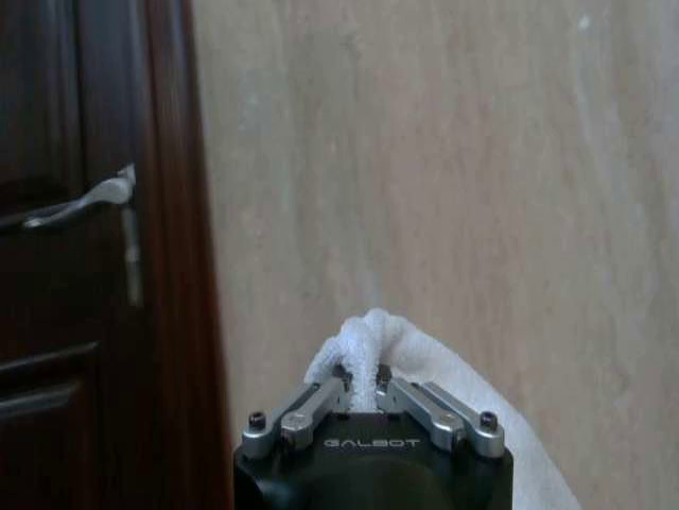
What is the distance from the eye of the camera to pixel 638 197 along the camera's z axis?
337 mm

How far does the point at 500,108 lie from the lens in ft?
1.140

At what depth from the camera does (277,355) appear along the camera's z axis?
333 mm

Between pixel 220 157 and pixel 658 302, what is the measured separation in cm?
44.2

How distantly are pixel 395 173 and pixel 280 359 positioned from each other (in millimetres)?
177

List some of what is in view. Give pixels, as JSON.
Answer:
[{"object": "towel", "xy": [466, 390]}]

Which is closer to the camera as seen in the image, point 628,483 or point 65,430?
point 628,483

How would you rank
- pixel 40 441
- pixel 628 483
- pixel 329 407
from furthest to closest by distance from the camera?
1. pixel 40 441
2. pixel 628 483
3. pixel 329 407

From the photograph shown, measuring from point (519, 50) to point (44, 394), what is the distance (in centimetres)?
60.9

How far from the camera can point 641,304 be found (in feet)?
1.083

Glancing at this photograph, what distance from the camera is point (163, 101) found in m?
0.335

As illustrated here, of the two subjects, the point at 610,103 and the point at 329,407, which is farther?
the point at 610,103

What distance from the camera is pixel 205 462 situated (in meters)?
0.310

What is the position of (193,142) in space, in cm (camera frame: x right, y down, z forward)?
(-14.3, -8.6, 33.1)

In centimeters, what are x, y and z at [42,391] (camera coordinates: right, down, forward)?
(-35.7, 11.5, 40.9)

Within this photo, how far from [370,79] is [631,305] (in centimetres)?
30.4

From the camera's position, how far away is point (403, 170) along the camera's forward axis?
345 mm

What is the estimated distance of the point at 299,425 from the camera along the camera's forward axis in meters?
0.133
